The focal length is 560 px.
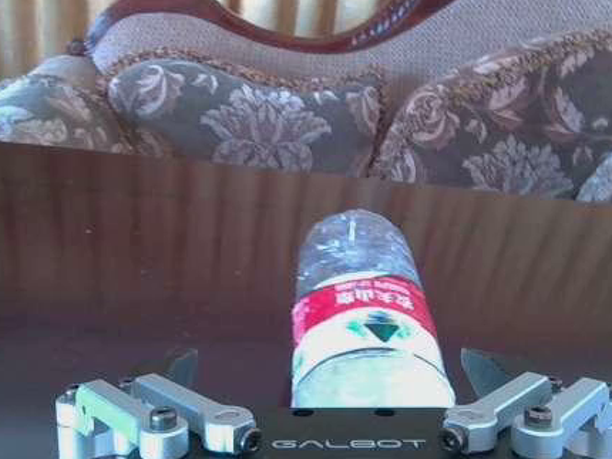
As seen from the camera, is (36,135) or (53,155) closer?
(53,155)

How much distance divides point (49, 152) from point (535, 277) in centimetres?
39.8

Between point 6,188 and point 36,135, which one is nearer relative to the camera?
point 6,188

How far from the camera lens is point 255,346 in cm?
29.9

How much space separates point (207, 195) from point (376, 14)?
131.8 centimetres

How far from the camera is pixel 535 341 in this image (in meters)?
0.333

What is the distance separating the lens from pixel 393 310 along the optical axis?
0.811 ft

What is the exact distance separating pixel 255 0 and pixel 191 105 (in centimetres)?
85.4

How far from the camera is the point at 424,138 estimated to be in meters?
1.411

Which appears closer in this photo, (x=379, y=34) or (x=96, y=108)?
(x=96, y=108)

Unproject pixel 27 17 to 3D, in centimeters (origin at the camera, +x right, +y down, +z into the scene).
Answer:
(-100.1, -76.4, 199.8)

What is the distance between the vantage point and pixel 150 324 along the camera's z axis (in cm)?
30.3

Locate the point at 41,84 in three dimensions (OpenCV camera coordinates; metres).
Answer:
(-0.605, -0.333, 1.274)

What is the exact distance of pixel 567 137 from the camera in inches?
56.46

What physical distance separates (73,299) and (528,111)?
1.349 meters

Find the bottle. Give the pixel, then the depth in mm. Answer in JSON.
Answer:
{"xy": [360, 330], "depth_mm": 235}

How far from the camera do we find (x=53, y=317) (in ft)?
0.976

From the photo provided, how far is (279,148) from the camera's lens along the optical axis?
1400 millimetres
